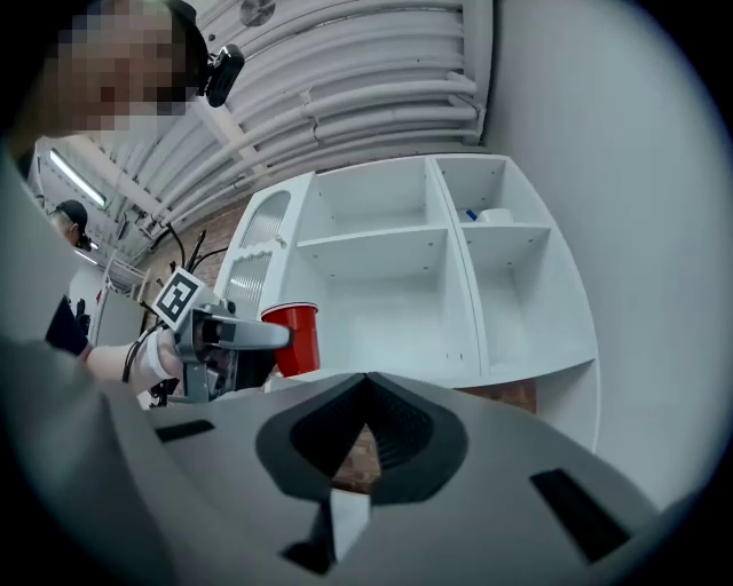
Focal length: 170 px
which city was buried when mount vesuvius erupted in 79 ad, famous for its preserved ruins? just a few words pompeii, in italy
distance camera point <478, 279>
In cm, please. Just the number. 53
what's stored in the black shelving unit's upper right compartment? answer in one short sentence the shelving unit is actually white, and its upper right compartment holds a small white object with something blue beside it.
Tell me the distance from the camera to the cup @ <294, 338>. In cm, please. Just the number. 19
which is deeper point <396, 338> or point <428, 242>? point <396, 338>
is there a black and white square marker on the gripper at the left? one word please yes
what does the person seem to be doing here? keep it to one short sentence they seem to be using a hand-held gripper to move a red cup near a cabinet, maybe to put it away.
